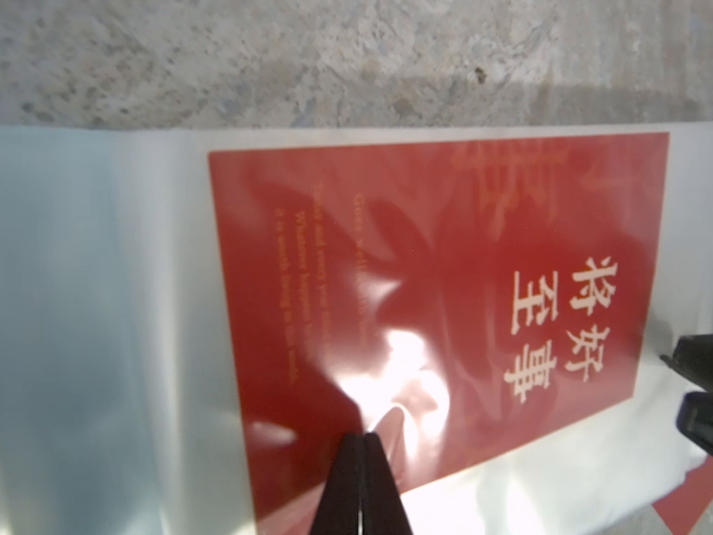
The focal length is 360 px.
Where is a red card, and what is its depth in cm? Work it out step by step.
Position in the image: (439, 278)
Edges: (438, 143), (452, 473)
Size in the image = sqrt((452 - 438)**2 + (473 - 143)**2) = 330 px
True size ~ 9.6 cm
Depth = focal length * true size / size in the image = 360 * 9.6 / 330 = 10.5 cm
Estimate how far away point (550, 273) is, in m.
0.120
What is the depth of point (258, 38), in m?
0.092
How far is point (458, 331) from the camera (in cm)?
10.9
